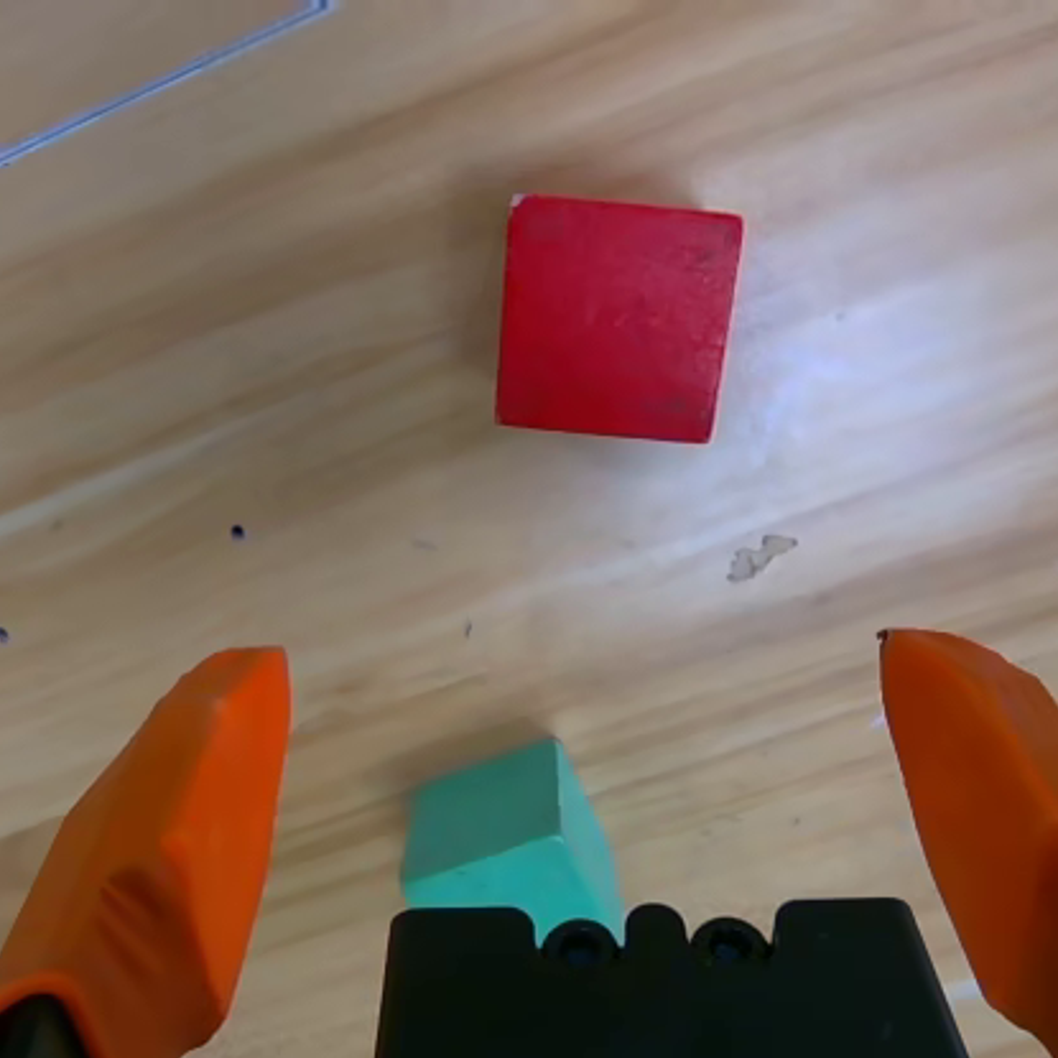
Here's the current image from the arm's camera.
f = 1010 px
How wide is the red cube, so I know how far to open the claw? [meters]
0.039
